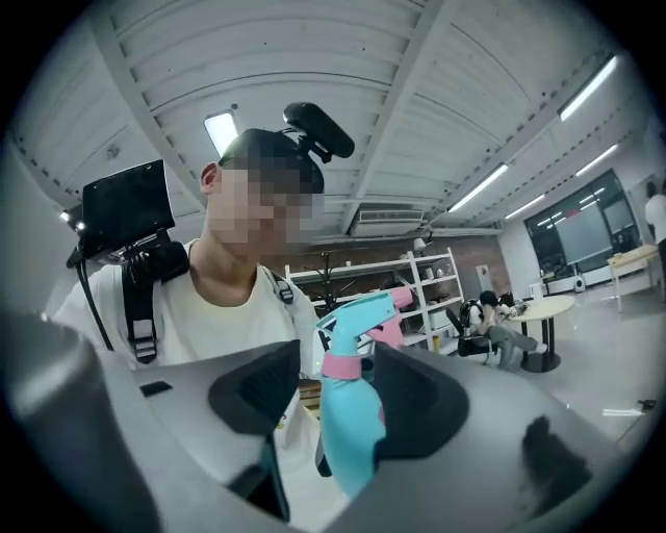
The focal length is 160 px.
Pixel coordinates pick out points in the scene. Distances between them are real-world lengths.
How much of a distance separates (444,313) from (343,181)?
2.986 m

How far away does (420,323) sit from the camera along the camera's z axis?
3.075m

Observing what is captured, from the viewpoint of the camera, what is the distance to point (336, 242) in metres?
3.321

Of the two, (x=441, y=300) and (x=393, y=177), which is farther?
(x=441, y=300)

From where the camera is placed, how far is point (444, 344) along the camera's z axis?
111.38 inches

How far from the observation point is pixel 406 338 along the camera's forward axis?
2588 mm

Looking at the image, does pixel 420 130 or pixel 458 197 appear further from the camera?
pixel 458 197

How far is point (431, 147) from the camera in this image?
63.47 inches

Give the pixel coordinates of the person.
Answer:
(229,312)

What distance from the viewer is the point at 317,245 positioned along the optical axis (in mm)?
3352

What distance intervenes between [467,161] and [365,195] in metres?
1.834

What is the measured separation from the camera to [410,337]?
258.0 cm

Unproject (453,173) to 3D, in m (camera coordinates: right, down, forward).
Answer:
(1.993, -1.597, 2.099)

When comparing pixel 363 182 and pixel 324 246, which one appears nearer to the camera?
pixel 363 182

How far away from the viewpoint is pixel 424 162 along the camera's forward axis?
1.896 m

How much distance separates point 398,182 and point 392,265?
1.488 m

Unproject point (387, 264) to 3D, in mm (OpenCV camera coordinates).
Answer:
(882, -23, 2662)

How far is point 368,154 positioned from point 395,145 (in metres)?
0.391
